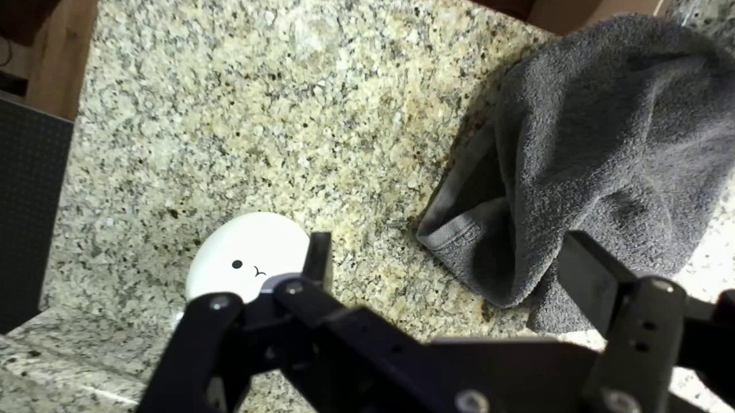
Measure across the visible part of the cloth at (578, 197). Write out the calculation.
True size ≈ 30.9 cm
Edge pixels: (512, 307), (683, 26)
Apparent size = √((683 - 512)² + (307 - 26)²) = 329 px
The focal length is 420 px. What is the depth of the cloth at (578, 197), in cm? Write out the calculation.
Distance from the camera = focal length × true size / apparent size = 420 × 30.9 / 329 = 39.4 cm
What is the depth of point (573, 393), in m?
0.08
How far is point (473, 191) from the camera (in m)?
0.46
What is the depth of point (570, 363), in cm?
9.0
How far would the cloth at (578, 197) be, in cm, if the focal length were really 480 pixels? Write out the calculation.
Distance from the camera = focal length × true size / apparent size = 480 × 30.9 / 329 = 45.1 cm
